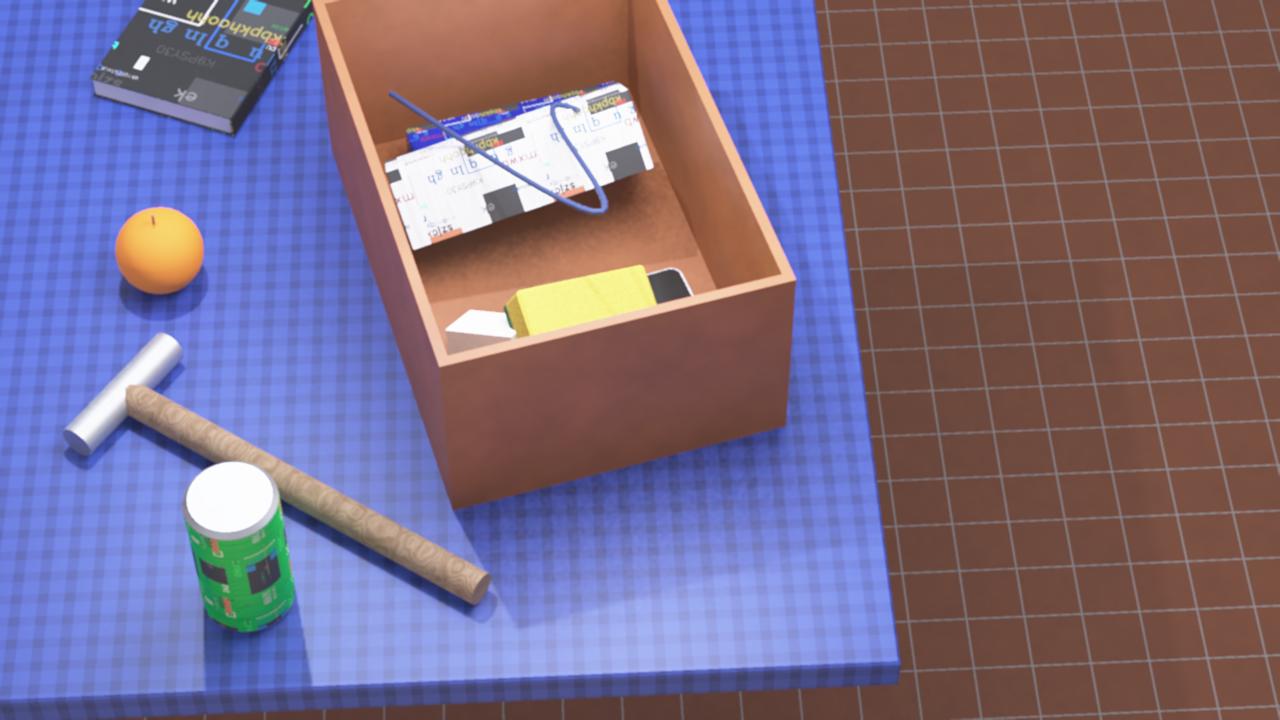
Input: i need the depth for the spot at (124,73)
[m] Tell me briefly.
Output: Relative to the camera, the spot at (124,73) sits at a depth of 2.26 metres.
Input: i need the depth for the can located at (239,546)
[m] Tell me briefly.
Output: Relative to the camera, the can located at (239,546) sits at a depth of 1.85 metres.
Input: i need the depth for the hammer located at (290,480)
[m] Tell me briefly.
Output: Relative to the camera, the hammer located at (290,480) sits at a depth of 1.99 metres.
